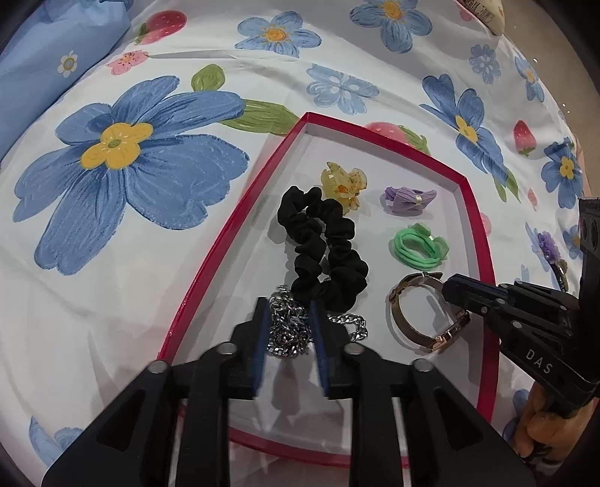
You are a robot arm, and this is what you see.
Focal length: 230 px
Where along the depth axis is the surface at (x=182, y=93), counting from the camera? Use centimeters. Somewhere near 21.8 centimetres.
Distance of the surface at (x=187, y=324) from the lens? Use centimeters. It's 11.1 centimetres away.
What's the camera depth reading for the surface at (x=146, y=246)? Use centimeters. It's roughly 13.1 centimetres from the lens.
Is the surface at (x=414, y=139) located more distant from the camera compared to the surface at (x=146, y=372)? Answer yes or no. Yes
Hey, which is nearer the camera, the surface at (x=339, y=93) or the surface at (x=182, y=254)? The surface at (x=182, y=254) is in front.
